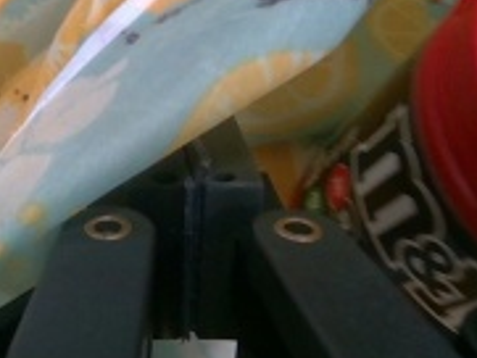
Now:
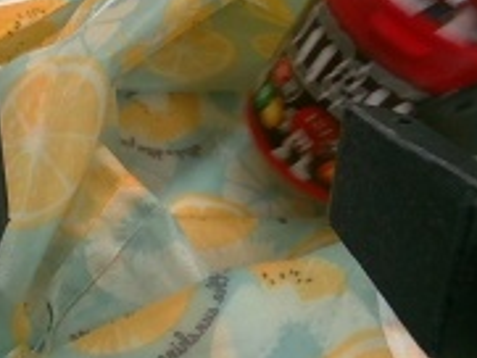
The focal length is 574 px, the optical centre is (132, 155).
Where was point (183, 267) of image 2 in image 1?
out of view
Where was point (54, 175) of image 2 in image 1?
out of view
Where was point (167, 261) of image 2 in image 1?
out of view
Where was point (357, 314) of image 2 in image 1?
out of view
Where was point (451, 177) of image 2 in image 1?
on the gripper
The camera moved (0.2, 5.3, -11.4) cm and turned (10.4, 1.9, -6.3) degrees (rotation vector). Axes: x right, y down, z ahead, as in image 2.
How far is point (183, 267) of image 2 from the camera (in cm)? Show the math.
Match in image 1: out of view, so can't triangulate
Depth ≈ 16.4 cm
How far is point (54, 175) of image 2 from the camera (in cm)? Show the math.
Match in image 1: out of view, so can't triangulate
Depth ≈ 15.3 cm
